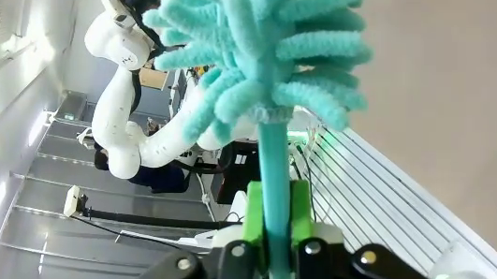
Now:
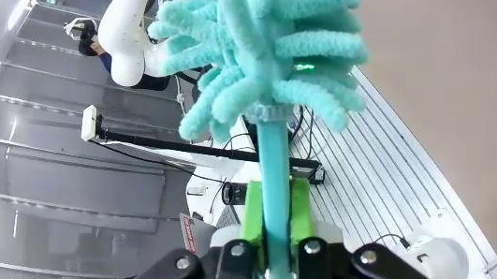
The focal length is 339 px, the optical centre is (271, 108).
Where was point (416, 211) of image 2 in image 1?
[428, 251]
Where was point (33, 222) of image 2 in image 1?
out of view
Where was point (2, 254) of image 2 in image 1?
out of view
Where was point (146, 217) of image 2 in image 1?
out of view
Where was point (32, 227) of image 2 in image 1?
out of view
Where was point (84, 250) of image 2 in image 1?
out of view
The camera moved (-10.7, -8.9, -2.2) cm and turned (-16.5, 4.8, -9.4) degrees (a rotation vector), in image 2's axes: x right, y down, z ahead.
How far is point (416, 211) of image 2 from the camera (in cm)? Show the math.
Match in image 1: (428, 251)
Lens distortion: too large to triangulate
Depth by eye ≈ 72.0 cm
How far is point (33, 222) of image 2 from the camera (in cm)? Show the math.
Match in image 1: out of view, so can't triangulate
Depth by eye ≈ 265.5 cm
